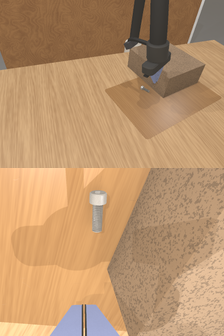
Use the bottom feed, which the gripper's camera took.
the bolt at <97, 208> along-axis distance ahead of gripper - 0.06 meters
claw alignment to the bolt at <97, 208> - 0.01 meters to the right / 0.06 meters up
